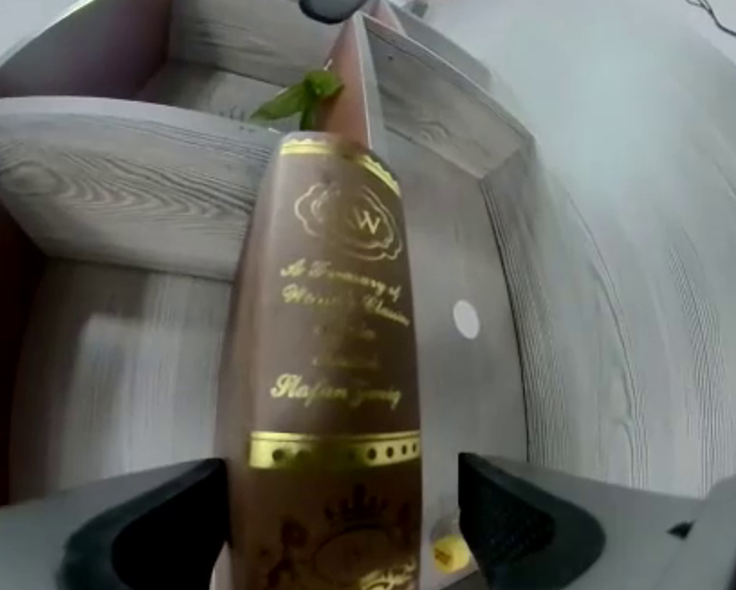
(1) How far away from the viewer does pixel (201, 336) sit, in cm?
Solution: 17.2 cm
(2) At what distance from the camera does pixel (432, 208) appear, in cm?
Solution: 38.4 cm
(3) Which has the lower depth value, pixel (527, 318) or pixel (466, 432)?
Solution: pixel (466, 432)
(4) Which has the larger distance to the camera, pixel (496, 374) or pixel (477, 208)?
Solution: pixel (477, 208)
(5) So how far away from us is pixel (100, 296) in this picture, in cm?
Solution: 14.2 cm
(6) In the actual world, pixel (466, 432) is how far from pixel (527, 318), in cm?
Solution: 20.4 cm
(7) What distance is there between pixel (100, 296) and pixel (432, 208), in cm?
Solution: 39.0 cm
